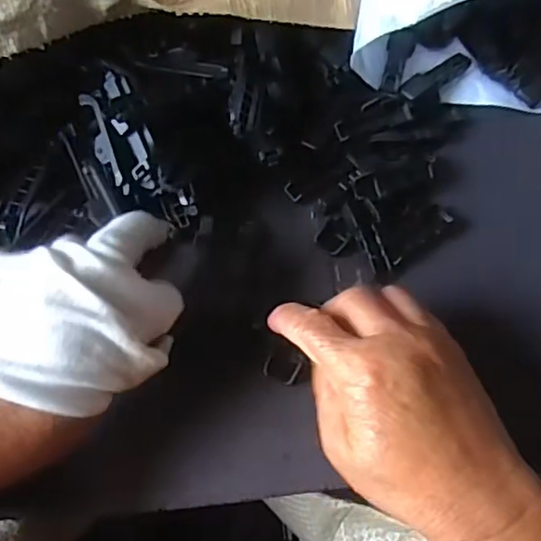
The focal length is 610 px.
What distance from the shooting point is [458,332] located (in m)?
0.357

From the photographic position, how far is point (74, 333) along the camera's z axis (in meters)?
0.268

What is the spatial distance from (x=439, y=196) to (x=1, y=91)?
0.919 feet

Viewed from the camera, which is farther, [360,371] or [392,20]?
[392,20]

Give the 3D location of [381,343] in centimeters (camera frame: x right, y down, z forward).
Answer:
(4.9, 3.3, 27.3)

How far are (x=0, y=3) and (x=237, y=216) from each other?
16.9 cm

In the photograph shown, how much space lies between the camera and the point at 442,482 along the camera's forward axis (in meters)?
0.252

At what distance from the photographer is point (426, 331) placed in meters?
0.285

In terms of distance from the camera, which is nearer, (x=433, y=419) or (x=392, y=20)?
(x=433, y=419)

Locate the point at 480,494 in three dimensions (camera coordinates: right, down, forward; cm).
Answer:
(8.7, 9.4, 25.2)

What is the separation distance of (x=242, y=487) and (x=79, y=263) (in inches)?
5.50

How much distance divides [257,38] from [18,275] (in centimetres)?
23.0

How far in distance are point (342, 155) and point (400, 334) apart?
159 mm

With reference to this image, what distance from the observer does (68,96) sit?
1.281ft

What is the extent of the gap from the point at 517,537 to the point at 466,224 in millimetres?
193

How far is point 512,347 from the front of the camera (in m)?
0.355

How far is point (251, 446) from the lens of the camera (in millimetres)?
317

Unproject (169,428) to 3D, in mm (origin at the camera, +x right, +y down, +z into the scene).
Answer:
(-53, 85, 318)

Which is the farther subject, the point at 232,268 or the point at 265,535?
the point at 265,535

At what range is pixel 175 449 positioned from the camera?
1.032 ft

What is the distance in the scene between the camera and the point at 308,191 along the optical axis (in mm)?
390

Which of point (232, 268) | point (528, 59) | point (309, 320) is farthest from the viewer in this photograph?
point (528, 59)

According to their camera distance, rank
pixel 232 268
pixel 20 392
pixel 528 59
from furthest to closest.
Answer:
1. pixel 528 59
2. pixel 232 268
3. pixel 20 392
